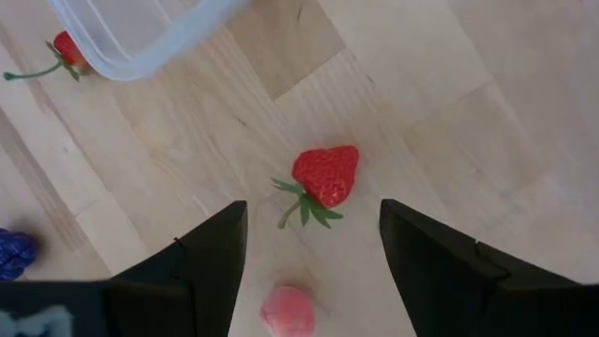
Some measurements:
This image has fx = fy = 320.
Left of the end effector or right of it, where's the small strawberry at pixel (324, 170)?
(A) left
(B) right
B
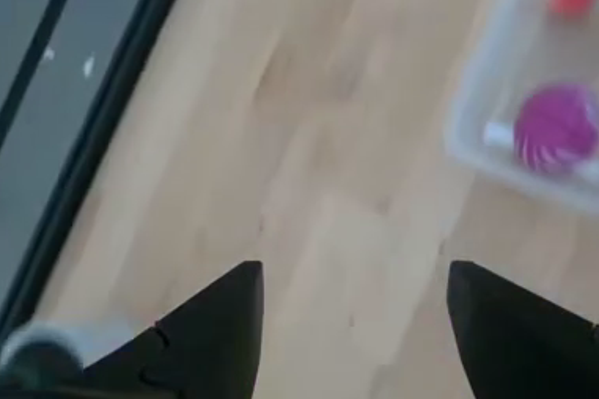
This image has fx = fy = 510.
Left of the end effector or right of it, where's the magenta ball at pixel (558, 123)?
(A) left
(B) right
B
